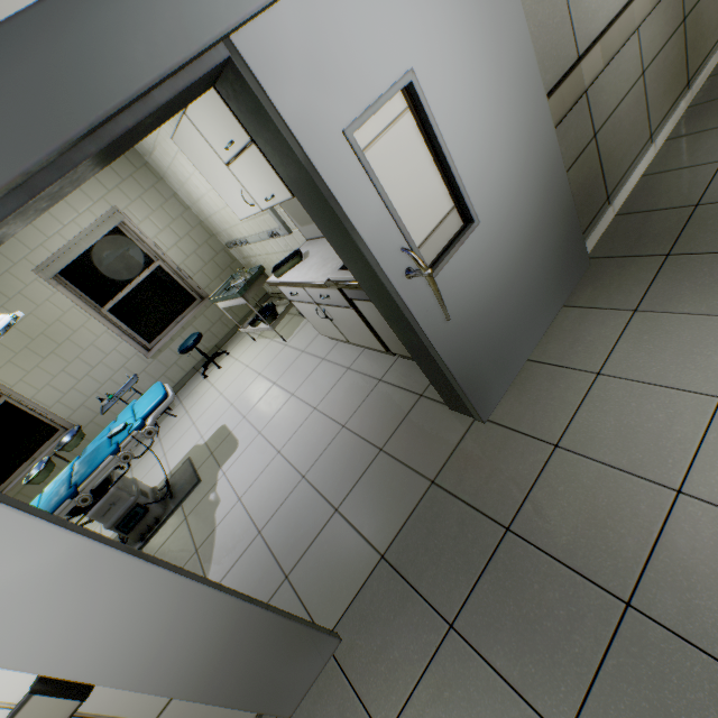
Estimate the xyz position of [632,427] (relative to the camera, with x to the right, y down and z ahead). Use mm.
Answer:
(1317, 333, 1730)

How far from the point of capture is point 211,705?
1566mm

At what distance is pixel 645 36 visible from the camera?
2.61 metres

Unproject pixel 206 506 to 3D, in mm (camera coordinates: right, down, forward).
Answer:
(-1392, 1351, 3287)

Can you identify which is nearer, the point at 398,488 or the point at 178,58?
the point at 178,58

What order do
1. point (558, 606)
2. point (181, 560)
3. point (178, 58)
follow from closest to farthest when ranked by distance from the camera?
point (178, 58), point (558, 606), point (181, 560)

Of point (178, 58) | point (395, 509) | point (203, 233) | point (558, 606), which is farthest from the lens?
point (203, 233)

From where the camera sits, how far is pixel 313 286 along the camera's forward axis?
283cm

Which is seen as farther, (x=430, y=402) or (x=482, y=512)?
(x=430, y=402)

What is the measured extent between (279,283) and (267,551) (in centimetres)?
221

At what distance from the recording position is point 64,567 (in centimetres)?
109

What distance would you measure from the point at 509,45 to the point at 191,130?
2.14 m

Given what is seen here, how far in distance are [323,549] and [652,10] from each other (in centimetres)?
428

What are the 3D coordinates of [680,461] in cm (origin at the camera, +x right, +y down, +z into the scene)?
(138, 44, 154)

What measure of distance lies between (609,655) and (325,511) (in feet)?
5.34

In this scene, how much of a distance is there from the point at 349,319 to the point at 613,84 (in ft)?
8.14

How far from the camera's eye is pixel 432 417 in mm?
2475

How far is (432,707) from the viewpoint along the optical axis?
1.46 meters

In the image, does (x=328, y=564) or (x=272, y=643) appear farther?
(x=328, y=564)

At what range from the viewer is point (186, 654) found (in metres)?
1.37

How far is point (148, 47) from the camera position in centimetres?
94

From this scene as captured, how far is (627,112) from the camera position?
2666 mm

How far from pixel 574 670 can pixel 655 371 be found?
1.40 metres
